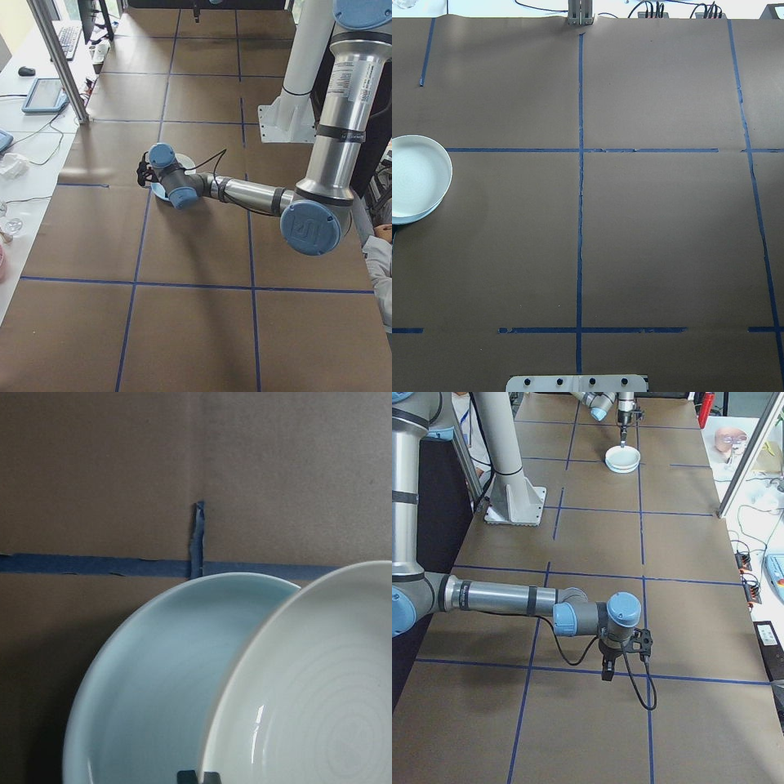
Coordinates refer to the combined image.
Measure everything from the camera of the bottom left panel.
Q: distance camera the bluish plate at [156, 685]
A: It's 19.6 cm away.
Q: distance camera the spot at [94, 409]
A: It's 19.3 cm away.
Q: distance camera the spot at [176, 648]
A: It's 20.0 cm away.
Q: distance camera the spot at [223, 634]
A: It's 21.1 cm away.
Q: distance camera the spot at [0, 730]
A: It's 17.2 cm away.
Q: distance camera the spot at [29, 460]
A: It's 18.0 cm away.
